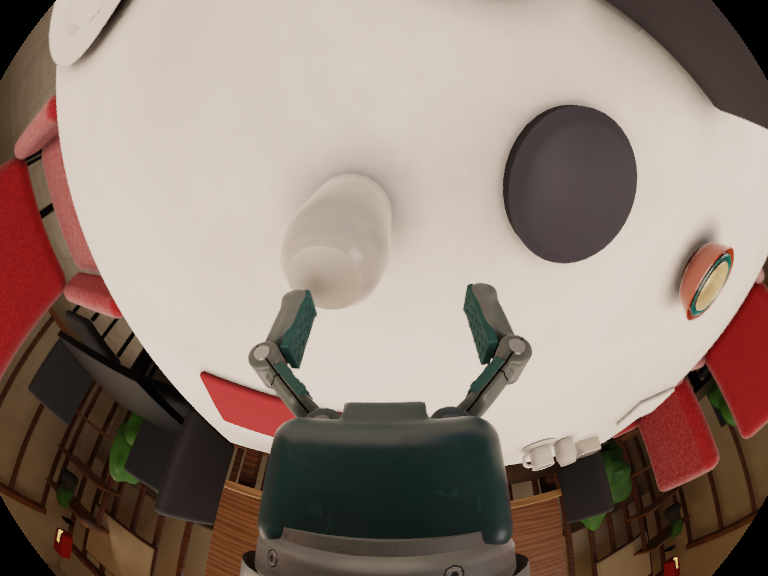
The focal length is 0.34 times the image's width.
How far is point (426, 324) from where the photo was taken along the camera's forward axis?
28.1cm

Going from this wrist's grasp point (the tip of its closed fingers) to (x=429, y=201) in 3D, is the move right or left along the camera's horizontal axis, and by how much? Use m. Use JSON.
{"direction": "right", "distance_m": 0.034}

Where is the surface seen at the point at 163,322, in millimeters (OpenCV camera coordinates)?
(-354, 55, 315)

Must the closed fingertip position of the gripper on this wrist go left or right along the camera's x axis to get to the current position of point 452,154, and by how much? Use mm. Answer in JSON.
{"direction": "right", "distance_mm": 48}

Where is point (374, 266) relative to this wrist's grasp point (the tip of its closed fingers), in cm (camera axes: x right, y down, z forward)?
(-0.7, -1.5, 0.9)

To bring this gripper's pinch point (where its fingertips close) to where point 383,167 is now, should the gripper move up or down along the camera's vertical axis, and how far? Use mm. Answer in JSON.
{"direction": "up", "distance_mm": 94}

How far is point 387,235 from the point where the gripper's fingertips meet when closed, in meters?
0.045

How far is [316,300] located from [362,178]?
9.5cm

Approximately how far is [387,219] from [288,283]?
2.88 inches

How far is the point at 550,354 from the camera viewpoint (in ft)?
1.026

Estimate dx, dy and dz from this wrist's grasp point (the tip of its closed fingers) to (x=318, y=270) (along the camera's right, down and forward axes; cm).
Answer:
(-3.4, -1.3, 0.6)

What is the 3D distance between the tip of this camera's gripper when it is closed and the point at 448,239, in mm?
119

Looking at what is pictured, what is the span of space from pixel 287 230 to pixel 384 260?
0.054 meters

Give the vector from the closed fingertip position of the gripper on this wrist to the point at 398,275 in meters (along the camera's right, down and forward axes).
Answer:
(0.011, -0.016, 0.122)

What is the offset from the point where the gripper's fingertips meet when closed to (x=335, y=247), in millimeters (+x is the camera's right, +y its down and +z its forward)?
(-24, -23, -2)

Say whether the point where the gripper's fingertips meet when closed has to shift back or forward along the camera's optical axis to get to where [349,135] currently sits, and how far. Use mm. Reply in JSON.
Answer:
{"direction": "forward", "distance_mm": 47}

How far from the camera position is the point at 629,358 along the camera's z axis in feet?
1.086

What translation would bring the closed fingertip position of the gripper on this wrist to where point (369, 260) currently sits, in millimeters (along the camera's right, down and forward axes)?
(-9, -18, 6)

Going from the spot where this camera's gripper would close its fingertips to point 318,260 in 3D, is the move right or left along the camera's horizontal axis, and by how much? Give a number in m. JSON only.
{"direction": "left", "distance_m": 0.033}

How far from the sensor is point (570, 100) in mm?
130
